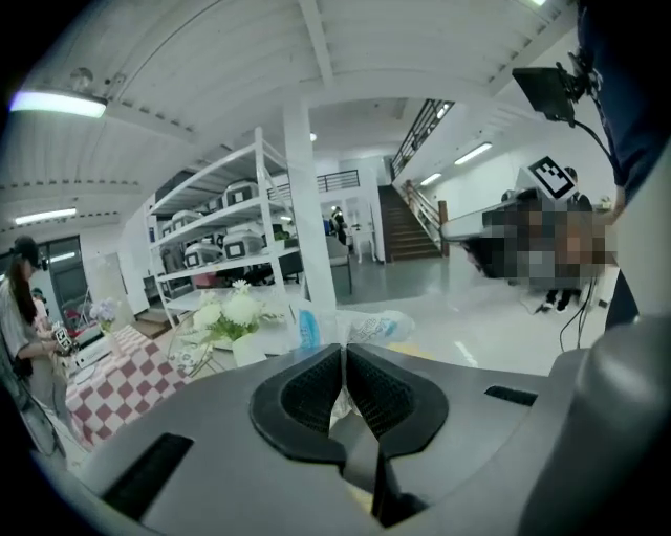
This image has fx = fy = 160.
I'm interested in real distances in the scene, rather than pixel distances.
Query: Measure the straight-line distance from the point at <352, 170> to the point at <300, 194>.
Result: 597.2 cm
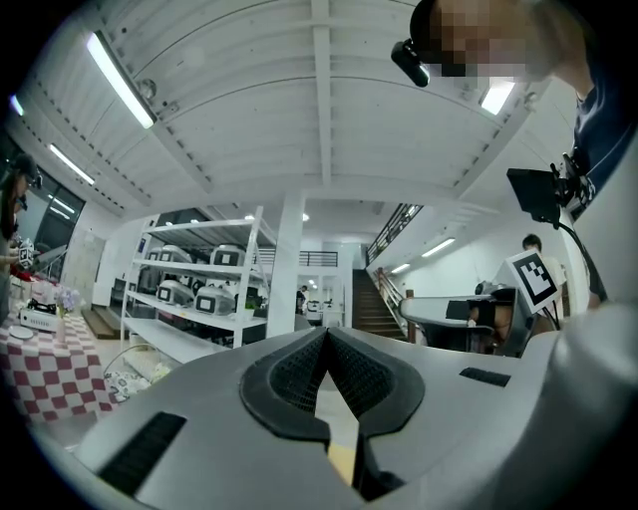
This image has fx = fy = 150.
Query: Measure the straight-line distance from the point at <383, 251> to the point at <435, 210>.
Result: 262.2 cm
